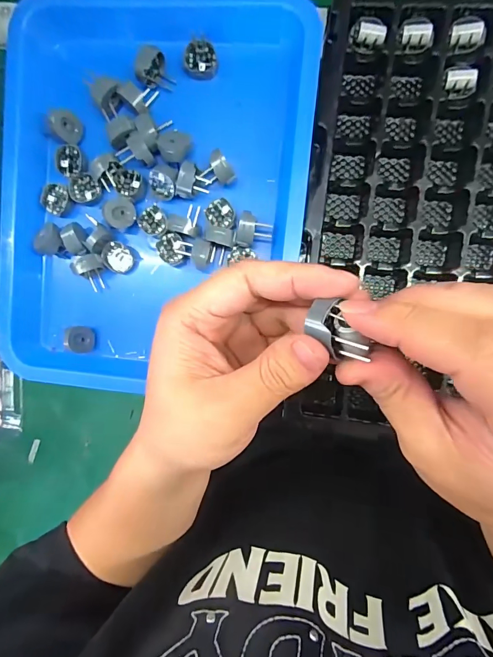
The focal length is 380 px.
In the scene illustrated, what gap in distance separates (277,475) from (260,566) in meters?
0.074

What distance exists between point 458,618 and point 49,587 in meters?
0.270

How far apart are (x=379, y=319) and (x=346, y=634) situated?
203mm

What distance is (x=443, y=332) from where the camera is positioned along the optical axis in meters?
0.130

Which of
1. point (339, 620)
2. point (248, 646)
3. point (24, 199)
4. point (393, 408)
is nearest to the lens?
point (393, 408)

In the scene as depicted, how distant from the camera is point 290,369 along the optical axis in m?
0.161

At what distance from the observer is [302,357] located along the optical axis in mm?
161

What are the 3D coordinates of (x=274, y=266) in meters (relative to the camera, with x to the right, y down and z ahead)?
(0.012, -0.026, 0.164)

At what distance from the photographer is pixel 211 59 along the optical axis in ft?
1.091

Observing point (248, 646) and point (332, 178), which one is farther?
point (332, 178)

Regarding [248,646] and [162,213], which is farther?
[162,213]

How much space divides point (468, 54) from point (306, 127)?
13.4 centimetres

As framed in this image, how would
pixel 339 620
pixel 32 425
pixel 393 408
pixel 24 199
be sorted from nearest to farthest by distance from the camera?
pixel 393 408, pixel 339 620, pixel 24 199, pixel 32 425

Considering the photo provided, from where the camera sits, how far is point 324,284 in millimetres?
160

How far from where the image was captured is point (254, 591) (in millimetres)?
230

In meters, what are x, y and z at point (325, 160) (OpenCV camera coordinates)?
(0.063, -0.133, 0.307)

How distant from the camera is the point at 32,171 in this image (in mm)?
348

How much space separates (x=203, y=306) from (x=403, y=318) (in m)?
0.085

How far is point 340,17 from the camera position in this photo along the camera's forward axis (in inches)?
11.85

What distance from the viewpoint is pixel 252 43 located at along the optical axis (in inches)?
12.72

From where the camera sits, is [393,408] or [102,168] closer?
[393,408]

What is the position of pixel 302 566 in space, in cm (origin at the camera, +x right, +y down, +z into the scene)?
(3.7, 15.8, 24.8)

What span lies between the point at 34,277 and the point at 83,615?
0.280 metres
